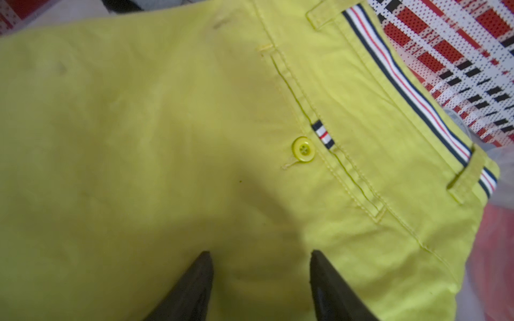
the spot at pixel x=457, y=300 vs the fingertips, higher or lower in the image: lower
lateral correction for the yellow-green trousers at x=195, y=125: left
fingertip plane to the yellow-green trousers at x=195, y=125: 4.0 cm
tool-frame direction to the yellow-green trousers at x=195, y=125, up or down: up
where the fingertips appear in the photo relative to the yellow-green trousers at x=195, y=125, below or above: below
